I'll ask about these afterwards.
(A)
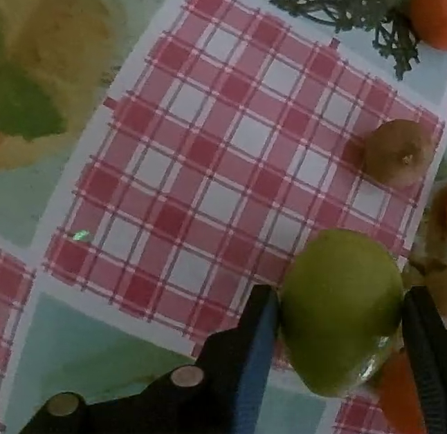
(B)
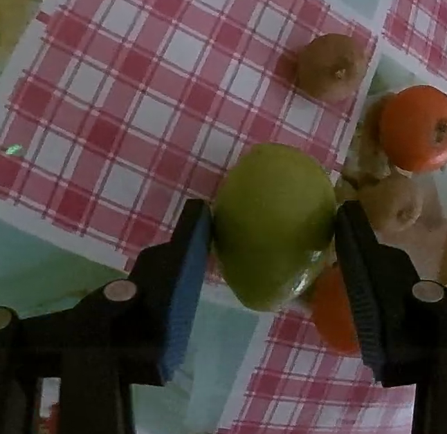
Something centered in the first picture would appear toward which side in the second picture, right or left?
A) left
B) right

A

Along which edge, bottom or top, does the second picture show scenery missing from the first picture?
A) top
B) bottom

B

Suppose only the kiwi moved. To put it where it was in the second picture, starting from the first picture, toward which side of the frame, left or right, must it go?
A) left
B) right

A

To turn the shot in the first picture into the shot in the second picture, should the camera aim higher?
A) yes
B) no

B

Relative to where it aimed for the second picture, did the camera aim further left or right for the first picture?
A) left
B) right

A

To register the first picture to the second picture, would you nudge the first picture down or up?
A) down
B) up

B

